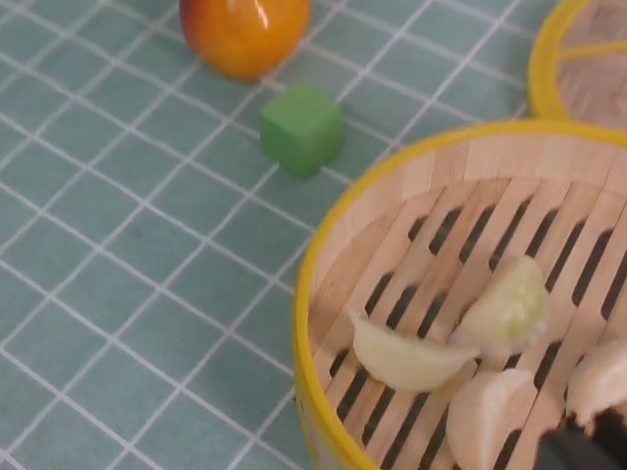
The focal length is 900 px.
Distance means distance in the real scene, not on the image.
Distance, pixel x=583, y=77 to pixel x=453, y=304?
Just about 6.6 in.
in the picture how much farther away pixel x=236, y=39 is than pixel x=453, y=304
3.6 in behind.
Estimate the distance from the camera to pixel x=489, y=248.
Maybe 18.5 in.
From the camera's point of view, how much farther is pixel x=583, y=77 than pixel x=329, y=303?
Pixel x=583, y=77 is farther by 3.3 in.
